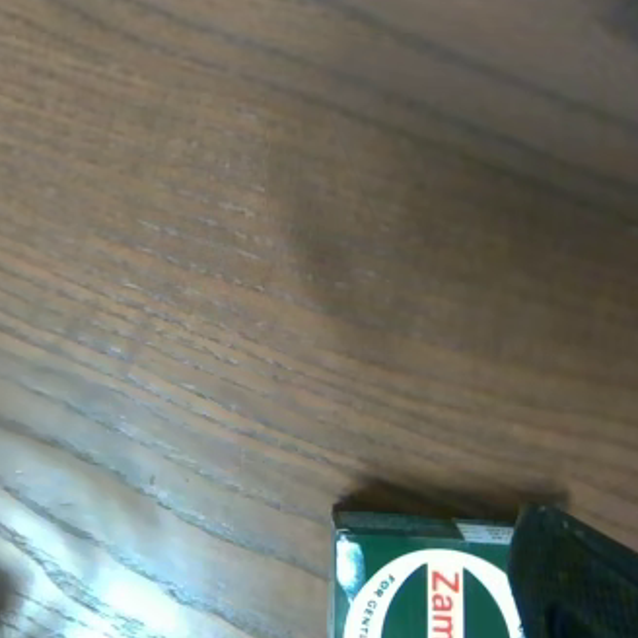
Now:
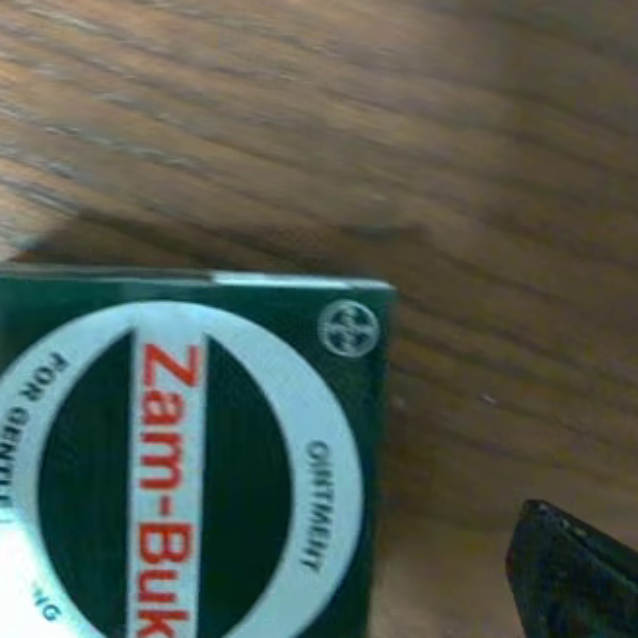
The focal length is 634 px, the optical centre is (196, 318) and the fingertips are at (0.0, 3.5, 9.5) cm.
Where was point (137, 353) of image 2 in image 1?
[429, 575]
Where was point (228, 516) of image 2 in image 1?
out of view
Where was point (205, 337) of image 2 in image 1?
[462, 568]
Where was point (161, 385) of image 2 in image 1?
[441, 591]
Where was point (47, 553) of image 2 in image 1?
out of view
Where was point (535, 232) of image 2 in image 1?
out of view
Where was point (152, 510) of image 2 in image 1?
out of view
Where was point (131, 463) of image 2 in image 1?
[427, 630]
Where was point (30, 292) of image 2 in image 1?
[376, 544]
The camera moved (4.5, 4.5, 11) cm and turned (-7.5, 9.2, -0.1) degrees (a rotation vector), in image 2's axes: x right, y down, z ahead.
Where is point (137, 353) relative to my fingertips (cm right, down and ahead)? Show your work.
In image 1: (429, 575)
Lens distortion: small
Corrected for the turn = (429, 575) rotated by (7.5, -9.2, 0.1) degrees = (311, 474)
Disparity in x = 311 − 137 = 174 px
Pixels from centre = 311 − 196 = 115 px
Depth = (focal length × move right − pixels from centre × move ahead) / disparity = (634 × 4.5 − 115 × 11) / 174 = (2853 − 1265) / 174 = 1588 / 174 = 9.1 cm
Right of the camera = (x − centre x) × depth / focal length = (137 − 196) × 9.1 / 634 = -0.8 cm
Down from the camera = (y − centre y) × depth / focal length = (353 − 318) × 9.1 / 634 = 0.5 cm
Offset = (right, down, depth) − fingertips = (-0.8, 0.5, 9.1) − (0.0, 3.5, 9.5) = (-0.8, -3.0, -0.4) cm
Between the fingers? no
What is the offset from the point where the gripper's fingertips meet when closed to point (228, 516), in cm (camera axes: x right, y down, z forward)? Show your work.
In image 1: out of view, so can't triangulate
Depth by eye ≈ 8.8 cm
Right of the camera = (x − centre x) × depth / focal length = (228 − 196) × 8.8 / 634 = 0.4 cm
Down from the camera = (y − centre y) × depth / focal length = (516 − 318) × 8.8 / 634 = 2.7 cm
Offset = (right, down, depth) − fingertips = (0.4, 2.7, 8.8) − (0.0, 3.5, 9.5) = (0.4, -0.8, -0.7) cm
Between the fingers? yes
